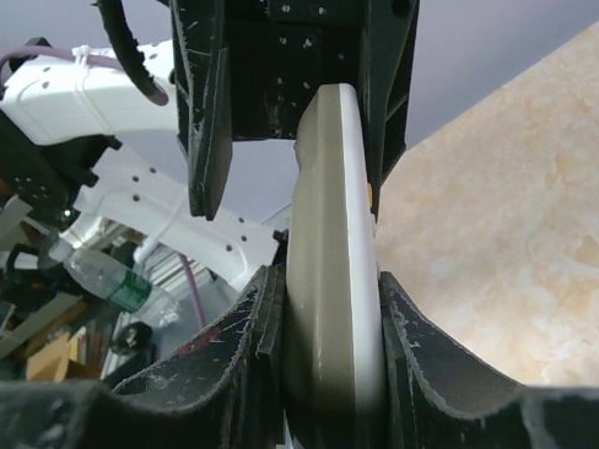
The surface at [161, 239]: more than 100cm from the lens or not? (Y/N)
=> N.
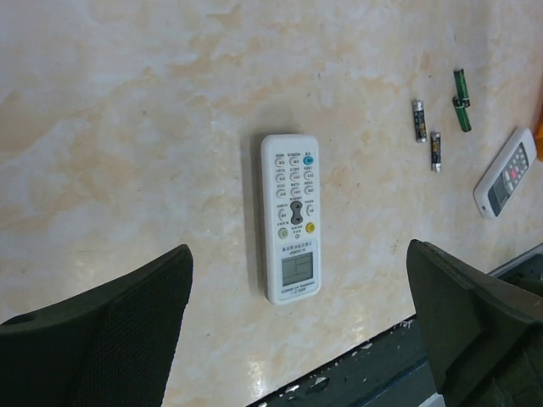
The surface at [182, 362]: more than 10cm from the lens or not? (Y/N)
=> Y.
